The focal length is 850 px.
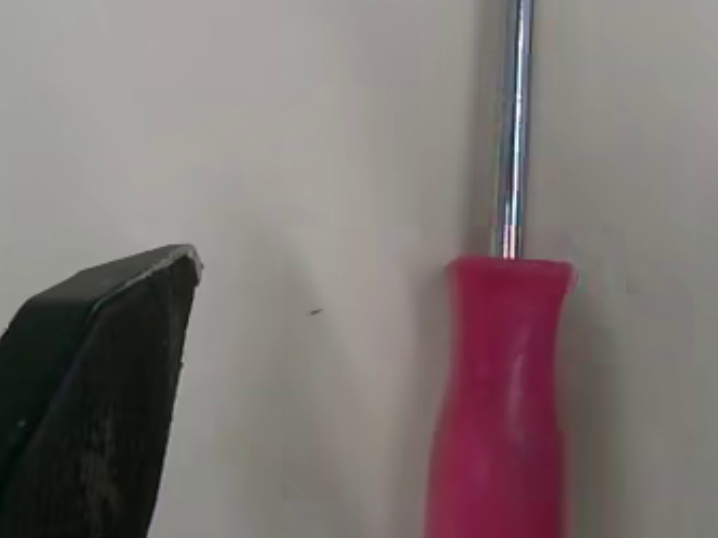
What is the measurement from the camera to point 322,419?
0.434 feet

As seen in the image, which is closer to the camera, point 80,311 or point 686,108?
point 80,311

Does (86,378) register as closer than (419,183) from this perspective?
Yes

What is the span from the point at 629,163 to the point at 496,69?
2.7cm

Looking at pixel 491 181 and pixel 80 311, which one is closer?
pixel 80 311

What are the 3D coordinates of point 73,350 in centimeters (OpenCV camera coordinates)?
(-2.2, 0.6, 6.9)

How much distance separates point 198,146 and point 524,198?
53 mm

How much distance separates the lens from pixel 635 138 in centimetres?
13.4

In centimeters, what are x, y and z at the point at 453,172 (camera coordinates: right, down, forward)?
(1.5, -1.5, 13.5)

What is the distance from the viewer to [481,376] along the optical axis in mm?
120

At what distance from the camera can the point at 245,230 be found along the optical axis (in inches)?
5.28

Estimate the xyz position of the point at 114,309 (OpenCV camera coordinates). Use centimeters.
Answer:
(-2.1, 0.4, 7.6)

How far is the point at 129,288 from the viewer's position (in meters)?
0.080

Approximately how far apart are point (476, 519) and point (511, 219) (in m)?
0.045

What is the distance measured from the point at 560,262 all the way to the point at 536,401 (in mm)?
26

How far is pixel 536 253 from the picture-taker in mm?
134

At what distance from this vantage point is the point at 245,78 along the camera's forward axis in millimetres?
136

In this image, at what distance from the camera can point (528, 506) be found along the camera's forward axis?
115 mm

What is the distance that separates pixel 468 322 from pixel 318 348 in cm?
2.5

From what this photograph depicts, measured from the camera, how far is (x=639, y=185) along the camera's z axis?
0.134m

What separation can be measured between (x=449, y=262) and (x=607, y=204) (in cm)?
2.8
